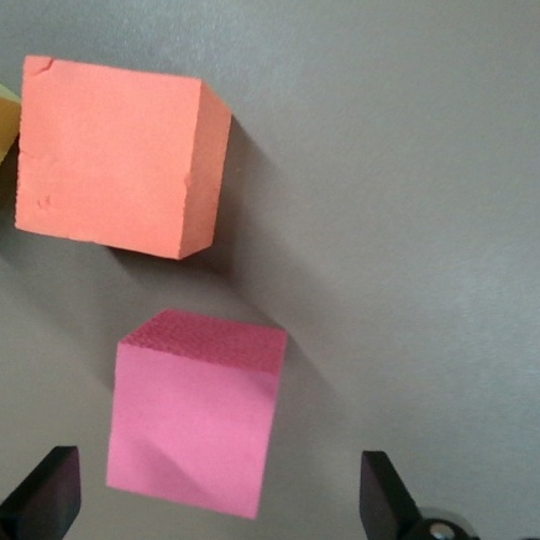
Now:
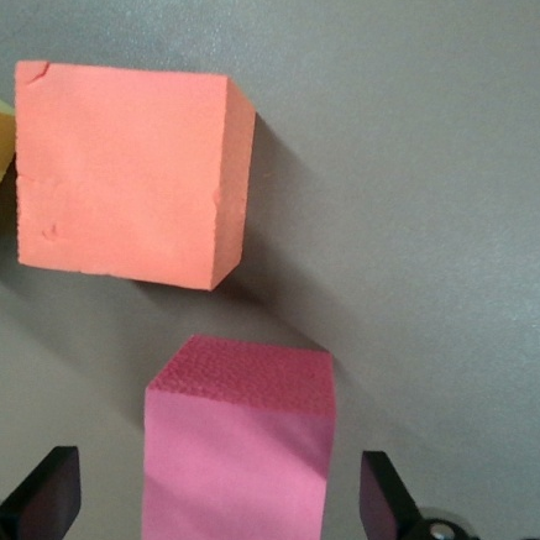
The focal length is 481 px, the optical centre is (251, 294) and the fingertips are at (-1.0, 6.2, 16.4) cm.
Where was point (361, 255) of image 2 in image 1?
[317, 245]
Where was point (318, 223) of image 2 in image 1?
[281, 214]
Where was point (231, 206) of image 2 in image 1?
[203, 192]
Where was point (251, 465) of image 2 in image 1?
[205, 414]
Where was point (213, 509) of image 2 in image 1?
[170, 453]
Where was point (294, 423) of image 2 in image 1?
[243, 378]
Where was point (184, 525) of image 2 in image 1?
[144, 466]
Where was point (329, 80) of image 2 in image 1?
[297, 90]
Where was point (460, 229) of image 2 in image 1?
[405, 226]
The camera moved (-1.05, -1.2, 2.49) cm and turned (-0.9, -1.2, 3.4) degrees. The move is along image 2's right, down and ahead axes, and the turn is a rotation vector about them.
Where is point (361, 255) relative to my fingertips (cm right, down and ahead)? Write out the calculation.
Same point in image 1: (317, 245)
Lens distortion: small
With the camera's turn undone = (317, 245) rotated by (0.9, 1.2, -3.4) degrees = (324, 233)
Disparity in x = 324 - 361 = -37 px
Pixels from centre = 324 - 251 = 73 px
Depth = (focal length * move right - pixels from centre * move ahead) / disparity = (481 * (-1.05) - 73 * 2.49) / (-37) = (-505.05 - 181.77) / (-37) = -686.82 / (-37) = 18.6 cm
Right of the camera = (x - centre x) * depth / focal length = (361 - 251) * 18.6 / 481 = 4.3 cm
Down from the camera = (y - centre y) * depth / focal length = (255 - 294) * 18.6 / 481 = -1.5 cm
From the fingertips = (right, down, depth) - fingertips = (4.3, -1.5, 18.6) - (-1.0, 6.2, 16.4) = (5.3, -7.7, 2.2) cm
Between the fingers? no
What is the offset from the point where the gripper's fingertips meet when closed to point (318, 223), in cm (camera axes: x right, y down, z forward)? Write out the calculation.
Same point in image 1: (281, 214)
Lens distortion: small
With the camera's turn undone = (281, 214) rotated by (0.9, 1.2, -3.4) degrees = (286, 204)
Disparity in x = 286 - 318 = -32 px
Pixels from centre = 286 - 251 = 35 px
Depth = (focal length * move right - pixels from centre * move ahead) / disparity = (481 * (-1.05) - 35 * 2.49) / (-32) = (-505.05 - 87.15) / (-32) = -592.2 / (-32) = 18.5 cm
Right of the camera = (x - centre x) * depth / focal length = (318 - 251) * 18.5 / 481 = 2.6 cm
Down from the camera = (y - centre y) * depth / focal length = (223 - 294) * 18.5 / 481 = -2.7 cm
From the fingertips = (right, down, depth) - fingertips = (2.6, -2.7, 18.5) - (-1.0, 6.2, 16.4) = (3.6, -8.9, 2.1) cm
Between the fingers? no
